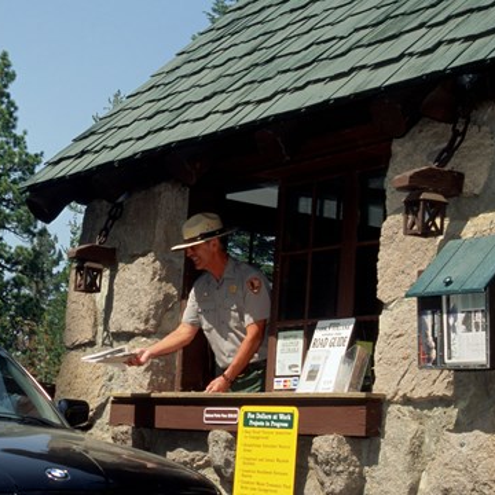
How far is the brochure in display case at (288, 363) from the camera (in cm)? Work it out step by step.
Edges: (291, 329), (287, 390)
Physical span ≈ 36.3 cm
Span in pixels = √((291 − 287)² + (390 − 329)²) = 61 px
Focal length ≈ 1210 px
Distance = focal length × physical span ÷ span in pixels = 1210 × 36.3 ÷ 61 = 720.0 cm
